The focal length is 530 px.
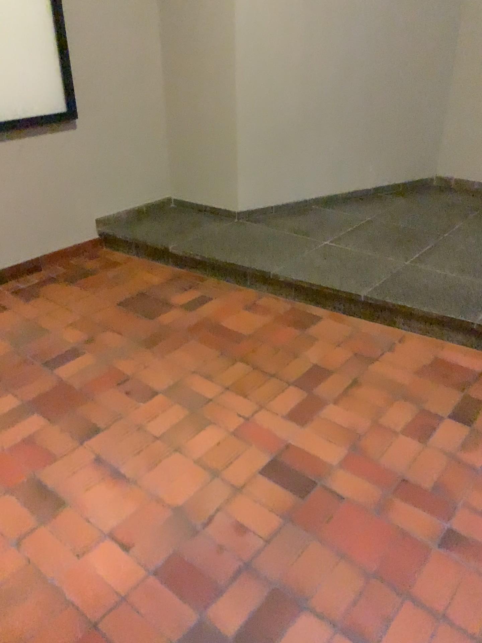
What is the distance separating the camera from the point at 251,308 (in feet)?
9.68

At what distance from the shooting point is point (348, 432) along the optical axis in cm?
208

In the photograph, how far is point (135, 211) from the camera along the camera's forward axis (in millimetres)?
3908

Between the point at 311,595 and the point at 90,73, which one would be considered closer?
the point at 311,595

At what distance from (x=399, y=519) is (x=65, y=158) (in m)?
2.83

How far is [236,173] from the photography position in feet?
12.2

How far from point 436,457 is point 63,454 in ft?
4.53

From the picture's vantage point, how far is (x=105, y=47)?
3.33m

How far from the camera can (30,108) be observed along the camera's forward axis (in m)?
3.08

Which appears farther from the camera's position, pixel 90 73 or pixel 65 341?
pixel 90 73

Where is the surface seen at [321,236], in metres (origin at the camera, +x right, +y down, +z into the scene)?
(0.54, -0.52, 3.52)

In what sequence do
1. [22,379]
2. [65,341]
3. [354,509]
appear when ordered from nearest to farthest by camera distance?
[354,509] < [22,379] < [65,341]

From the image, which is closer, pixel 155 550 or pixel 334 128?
pixel 155 550

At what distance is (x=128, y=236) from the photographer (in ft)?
12.1

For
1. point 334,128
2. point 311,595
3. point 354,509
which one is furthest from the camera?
point 334,128

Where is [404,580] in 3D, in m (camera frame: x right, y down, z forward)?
(0.47, 0.76, 1.53)

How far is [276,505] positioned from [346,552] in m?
0.27

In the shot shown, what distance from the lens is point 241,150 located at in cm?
364

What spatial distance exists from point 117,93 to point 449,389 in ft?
9.00

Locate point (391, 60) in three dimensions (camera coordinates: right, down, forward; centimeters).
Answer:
(110, -185, 388)

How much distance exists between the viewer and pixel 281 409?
2.22 metres

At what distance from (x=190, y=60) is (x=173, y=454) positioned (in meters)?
2.72

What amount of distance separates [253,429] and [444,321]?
3.85 feet
